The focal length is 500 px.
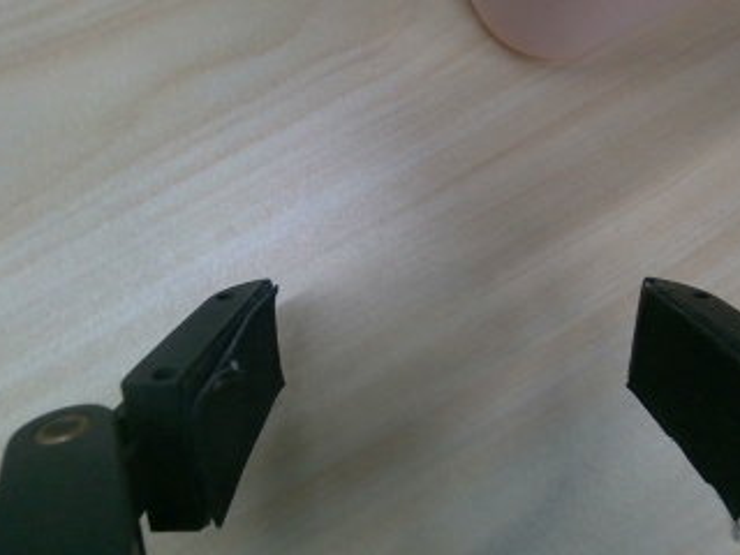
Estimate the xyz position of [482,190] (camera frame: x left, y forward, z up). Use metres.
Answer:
(-0.028, 0.123, 0.022)

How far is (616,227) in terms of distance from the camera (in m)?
0.125

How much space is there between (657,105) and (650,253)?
4.1cm

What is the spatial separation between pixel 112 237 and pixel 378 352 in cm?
6.5

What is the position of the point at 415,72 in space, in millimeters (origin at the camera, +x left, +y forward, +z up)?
(-11, 125, 51)

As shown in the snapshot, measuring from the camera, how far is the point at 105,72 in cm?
11.9

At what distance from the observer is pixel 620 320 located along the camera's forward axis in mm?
123

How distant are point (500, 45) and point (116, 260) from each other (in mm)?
106

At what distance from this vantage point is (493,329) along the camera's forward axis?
0.120 metres

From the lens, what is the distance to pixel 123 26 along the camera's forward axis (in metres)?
0.120

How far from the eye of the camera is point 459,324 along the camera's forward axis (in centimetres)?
12.0

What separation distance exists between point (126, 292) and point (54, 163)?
33mm

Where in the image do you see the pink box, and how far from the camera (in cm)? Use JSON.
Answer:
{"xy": [565, 26], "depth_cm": 11.0}

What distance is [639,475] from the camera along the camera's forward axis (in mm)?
120

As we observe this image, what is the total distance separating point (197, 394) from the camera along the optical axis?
0.068m
